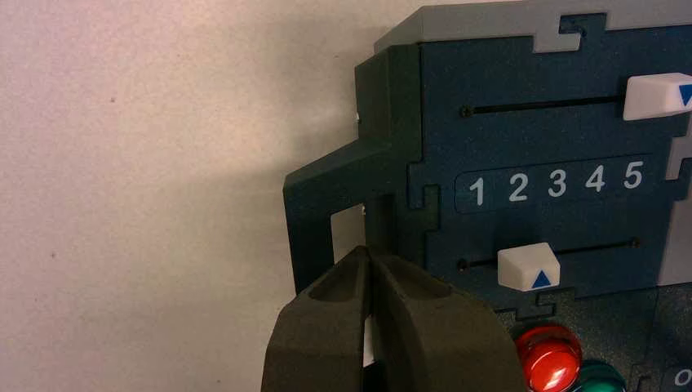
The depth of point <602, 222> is 11.9 cm.
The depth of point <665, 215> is 12.1 cm.
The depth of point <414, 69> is 10.0 cm.
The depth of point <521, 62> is 10.1 cm.
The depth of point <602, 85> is 10.6 cm.
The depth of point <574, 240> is 12.0 cm.
